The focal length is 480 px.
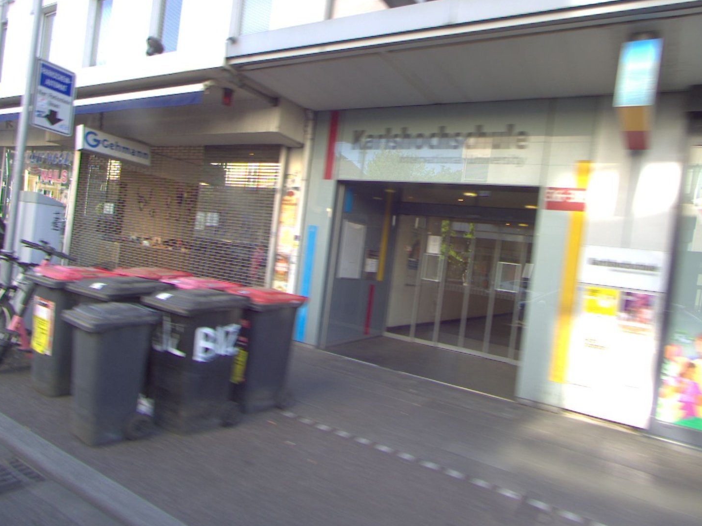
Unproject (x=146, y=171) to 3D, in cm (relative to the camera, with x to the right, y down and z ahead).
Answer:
(-441, -188, 1035)

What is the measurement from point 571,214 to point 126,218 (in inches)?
395

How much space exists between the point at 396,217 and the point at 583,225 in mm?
3908

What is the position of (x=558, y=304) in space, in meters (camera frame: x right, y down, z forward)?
(2.33, 0.45, 5.39)

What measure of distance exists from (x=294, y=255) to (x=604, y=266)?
4.16 m

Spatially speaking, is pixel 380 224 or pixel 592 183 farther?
pixel 380 224

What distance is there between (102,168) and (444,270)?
26.2 feet

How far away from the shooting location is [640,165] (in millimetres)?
5041

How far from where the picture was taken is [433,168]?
6199 millimetres

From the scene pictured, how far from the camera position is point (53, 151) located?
1227 centimetres

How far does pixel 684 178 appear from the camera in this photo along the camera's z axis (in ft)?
15.7

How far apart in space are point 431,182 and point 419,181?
0.56 feet

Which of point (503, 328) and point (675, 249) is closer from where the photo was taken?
point (675, 249)

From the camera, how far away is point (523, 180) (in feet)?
18.5

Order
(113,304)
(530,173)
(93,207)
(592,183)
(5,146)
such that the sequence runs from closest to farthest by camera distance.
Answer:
(113,304)
(592,183)
(530,173)
(93,207)
(5,146)

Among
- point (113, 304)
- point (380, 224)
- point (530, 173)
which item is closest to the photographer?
point (113, 304)

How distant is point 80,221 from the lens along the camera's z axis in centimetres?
1061

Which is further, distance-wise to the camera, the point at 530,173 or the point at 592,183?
the point at 530,173

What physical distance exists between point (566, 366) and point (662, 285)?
4.10ft

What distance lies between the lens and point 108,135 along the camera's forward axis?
8255 mm

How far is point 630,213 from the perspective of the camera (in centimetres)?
507

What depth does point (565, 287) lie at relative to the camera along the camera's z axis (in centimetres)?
536

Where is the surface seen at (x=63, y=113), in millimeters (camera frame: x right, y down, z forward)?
(-3388, -1701, 5681)
